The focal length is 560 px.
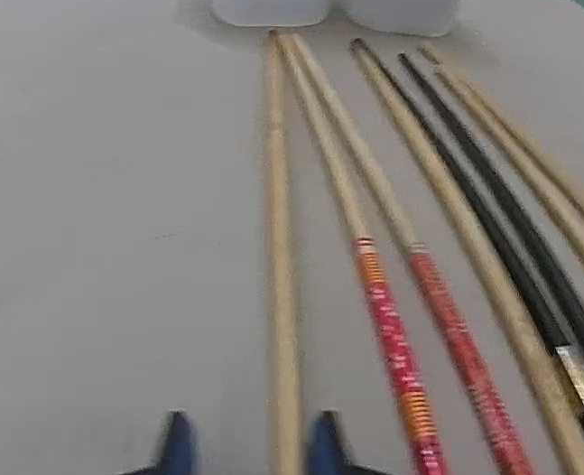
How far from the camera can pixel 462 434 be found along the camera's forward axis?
12.8cm

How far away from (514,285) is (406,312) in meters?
0.040

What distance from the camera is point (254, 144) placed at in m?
0.207

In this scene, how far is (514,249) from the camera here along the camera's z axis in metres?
0.174

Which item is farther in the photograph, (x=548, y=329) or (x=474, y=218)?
(x=474, y=218)

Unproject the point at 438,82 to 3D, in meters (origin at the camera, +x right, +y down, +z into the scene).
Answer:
(0.072, -0.077, 0.261)

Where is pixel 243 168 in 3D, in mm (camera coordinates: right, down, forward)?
(-17, -25, 196)

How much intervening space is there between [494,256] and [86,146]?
0.151 meters

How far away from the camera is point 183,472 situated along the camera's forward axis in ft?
0.327

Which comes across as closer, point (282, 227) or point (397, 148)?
point (282, 227)

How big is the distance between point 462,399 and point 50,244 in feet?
0.427

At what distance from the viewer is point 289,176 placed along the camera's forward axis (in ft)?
0.637

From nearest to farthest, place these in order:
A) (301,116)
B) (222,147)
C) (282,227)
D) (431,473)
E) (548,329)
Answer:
(431,473)
(548,329)
(282,227)
(222,147)
(301,116)

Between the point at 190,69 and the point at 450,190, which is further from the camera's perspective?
the point at 190,69

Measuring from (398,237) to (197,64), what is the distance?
136 millimetres

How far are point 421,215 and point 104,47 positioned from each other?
0.599 ft

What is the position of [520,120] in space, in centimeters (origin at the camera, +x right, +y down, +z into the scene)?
(10.8, -5.7, 24.4)

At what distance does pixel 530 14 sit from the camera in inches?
14.48

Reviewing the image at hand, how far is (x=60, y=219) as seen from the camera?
17.1 centimetres

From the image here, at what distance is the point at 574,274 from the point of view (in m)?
0.173

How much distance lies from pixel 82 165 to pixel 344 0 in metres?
0.191

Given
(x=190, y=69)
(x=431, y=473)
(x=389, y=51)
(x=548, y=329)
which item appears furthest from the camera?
(x=389, y=51)

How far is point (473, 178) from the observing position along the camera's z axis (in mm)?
205
